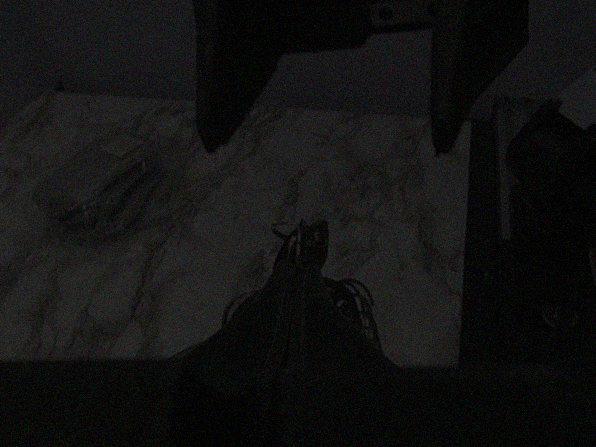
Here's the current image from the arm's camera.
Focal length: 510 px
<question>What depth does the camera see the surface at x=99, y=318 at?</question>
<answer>0.496 metres.</answer>
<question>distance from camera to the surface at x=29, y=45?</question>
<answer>0.844 metres.</answer>
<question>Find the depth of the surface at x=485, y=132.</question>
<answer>0.675 metres.</answer>
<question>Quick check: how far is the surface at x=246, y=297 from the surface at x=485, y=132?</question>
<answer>0.402 metres.</answer>
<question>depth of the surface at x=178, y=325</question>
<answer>0.480 metres.</answer>
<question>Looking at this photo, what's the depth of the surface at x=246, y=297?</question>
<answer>0.499 metres.</answer>
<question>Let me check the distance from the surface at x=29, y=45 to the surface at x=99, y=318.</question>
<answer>0.577 metres.</answer>
